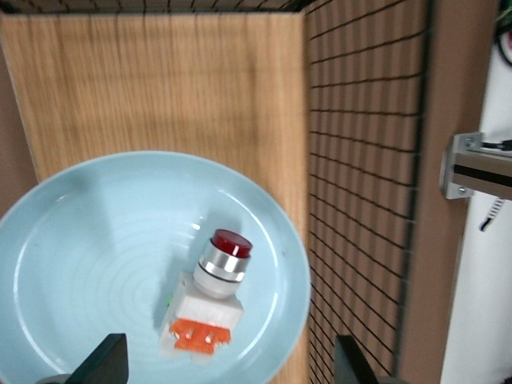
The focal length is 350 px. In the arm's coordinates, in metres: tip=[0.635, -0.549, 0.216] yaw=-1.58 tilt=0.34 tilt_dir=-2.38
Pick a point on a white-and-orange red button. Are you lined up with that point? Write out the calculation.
White-and-orange red button: pixel (207, 304)
Spot straight below the gripper: (218, 307)
Error right in the image ≈ -0.006 m
Error up in the image ≈ 0.003 m
Image right, in the arm's axes = (cos(yaw), sin(yaw)) = (cos(-1.58), sin(-1.58)) = (-0.009, -1.000)
Image up, in the arm's axes = (-sin(yaw), cos(yaw)) = (1.000, -0.009)
Move = error right * image right + error up * image up = -0.006 * (-0.009, -1.000) + 0.003 * (1.000, -0.009) = (0.003, 0.006) m
New position = tip + move = (0.635, -0.549) + (0.003, 0.006) = (0.638, -0.543) m
Length of the move = sqrt(0.003^2 + 0.006^2) = 0.007 m
Lined up (within 0.02 m)? 0.007 < 0.02, so yes
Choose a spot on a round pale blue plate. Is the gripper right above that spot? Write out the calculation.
Round pale blue plate: pixel (70, 236)
Spot straight below the gripper: (218, 307)
Error right in the image ≈ -0.076 m
Error up in the image ≈ 0.044 m
Image right, in the arm's axes = (cos(yaw), sin(yaw)) = (cos(-1.58), sin(-1.58)) = (-0.009, -1.000)
Image up, in the arm's axes = (-sin(yaw), cos(yaw)) = (1.000, -0.009)
Move = error right * image right + error up * image up = -0.076 * (-0.009, -1.000) + 0.044 * (1.000, -0.009) = (0.045, 0.076) m
New position = tip + move = (0.635, -0.549) + (0.045, 0.076) = (0.680, -0.473) m
Length of the move = sqrt(0.045^2 + 0.076^2) = 0.088 m
Lined up (within 0.02 m)? 0.088 >= 0.02, so no
